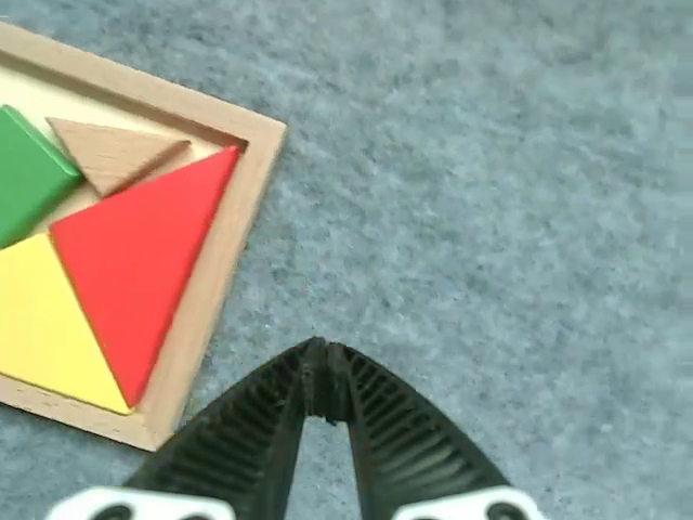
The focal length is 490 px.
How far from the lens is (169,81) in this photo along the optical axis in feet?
0.57

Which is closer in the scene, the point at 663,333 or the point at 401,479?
the point at 401,479

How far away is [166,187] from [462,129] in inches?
4.13

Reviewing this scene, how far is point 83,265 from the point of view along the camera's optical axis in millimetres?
162

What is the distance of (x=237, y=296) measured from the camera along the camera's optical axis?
17.4cm

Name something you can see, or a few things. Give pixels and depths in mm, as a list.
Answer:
- tray [232, 249]: 165 mm

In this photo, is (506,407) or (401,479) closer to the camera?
(401,479)

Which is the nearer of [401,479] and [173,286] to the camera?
[401,479]

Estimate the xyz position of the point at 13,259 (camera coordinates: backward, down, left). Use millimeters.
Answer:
(-162, 0, 114)

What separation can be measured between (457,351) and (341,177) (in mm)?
75

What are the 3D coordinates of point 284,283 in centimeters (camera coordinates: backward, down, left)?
(-17.5, 0.8, 2.7)

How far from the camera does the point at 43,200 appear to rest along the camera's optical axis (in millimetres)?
162

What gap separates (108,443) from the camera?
172 millimetres

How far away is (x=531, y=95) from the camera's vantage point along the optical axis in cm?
17.7

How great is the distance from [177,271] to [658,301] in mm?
170

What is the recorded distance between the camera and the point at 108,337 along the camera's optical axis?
16.2cm

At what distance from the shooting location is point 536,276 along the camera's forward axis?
175mm

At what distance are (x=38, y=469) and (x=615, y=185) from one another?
0.23m
